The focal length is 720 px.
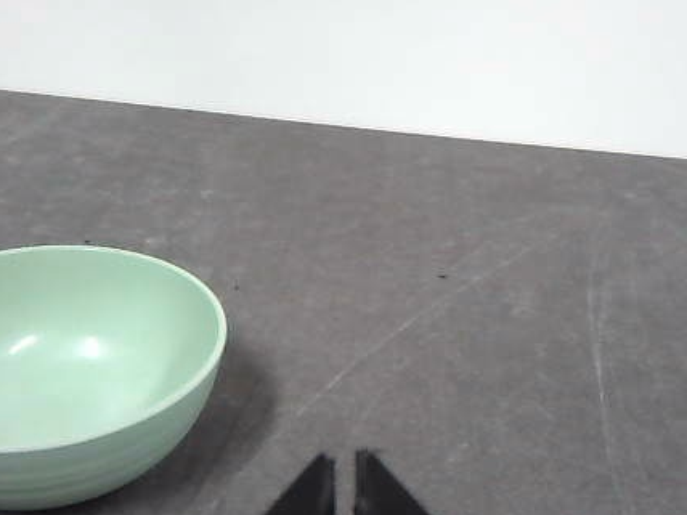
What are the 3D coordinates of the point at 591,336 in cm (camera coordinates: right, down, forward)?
(14.4, 4.6, 42.1)

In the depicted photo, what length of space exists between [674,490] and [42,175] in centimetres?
46.4

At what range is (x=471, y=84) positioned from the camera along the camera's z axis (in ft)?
2.32

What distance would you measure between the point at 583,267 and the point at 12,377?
36.2cm

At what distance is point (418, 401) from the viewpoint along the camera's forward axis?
35.0cm

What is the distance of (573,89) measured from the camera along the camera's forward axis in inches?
27.88

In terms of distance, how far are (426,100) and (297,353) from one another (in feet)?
1.34

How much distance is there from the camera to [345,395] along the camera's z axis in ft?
1.14

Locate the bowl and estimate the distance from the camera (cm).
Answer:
[29, 371], 33.0 cm

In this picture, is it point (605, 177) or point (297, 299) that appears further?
point (605, 177)

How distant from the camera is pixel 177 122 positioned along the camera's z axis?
0.69 metres

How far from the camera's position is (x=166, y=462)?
0.30 metres

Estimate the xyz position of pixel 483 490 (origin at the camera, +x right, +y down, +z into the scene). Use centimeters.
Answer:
(5.9, 9.8, 30.1)

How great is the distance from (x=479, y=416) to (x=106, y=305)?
18.4 cm

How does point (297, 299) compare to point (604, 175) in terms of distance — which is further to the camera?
point (604, 175)

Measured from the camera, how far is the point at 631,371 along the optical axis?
39.2 centimetres

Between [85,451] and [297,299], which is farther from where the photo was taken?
[297,299]

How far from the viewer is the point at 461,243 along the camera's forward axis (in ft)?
1.69
